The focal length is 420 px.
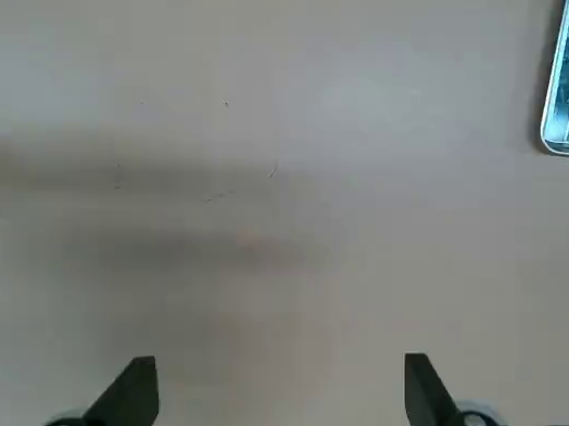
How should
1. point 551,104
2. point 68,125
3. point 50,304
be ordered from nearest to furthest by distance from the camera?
1. point 551,104
2. point 68,125
3. point 50,304

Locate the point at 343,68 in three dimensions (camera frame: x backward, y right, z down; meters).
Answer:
(-0.499, 0.071, -0.173)

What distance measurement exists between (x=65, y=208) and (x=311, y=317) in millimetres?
346

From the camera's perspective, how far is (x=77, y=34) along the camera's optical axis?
513mm

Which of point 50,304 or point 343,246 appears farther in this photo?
point 50,304

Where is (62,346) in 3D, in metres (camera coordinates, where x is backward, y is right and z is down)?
(-0.583, -0.300, 0.181)

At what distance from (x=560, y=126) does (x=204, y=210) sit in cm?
45.0

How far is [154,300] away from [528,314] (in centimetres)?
49.3

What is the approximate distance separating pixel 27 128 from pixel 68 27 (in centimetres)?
13.4

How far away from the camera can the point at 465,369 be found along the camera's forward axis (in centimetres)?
55.2

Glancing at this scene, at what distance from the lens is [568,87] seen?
18.89 inches

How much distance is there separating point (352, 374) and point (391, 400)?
6.7cm

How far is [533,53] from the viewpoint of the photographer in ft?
1.58

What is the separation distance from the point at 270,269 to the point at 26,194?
32.6 cm

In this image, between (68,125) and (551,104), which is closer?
(551,104)

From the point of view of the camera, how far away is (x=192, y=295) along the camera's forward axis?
560 millimetres

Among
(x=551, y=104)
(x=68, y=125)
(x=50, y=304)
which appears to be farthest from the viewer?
(x=50, y=304)

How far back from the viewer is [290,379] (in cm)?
57.1

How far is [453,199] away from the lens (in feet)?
1.69

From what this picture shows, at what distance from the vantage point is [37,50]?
519 millimetres

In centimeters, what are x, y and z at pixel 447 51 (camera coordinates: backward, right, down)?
(-48.7, 19.5, -19.3)

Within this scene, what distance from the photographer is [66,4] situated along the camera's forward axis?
0.51 meters

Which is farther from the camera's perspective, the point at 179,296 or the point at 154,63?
the point at 179,296
